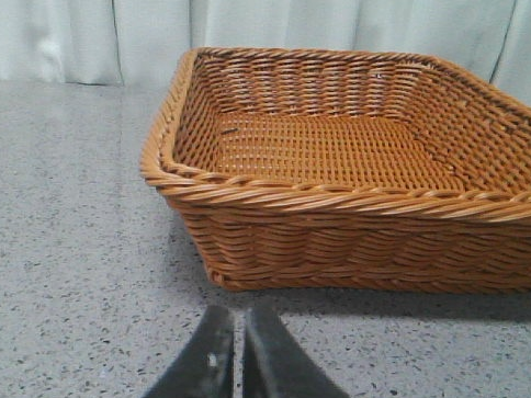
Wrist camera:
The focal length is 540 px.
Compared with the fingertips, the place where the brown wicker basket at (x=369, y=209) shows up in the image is higher.
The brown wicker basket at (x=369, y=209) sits 11.6 cm from the gripper's fingertips.
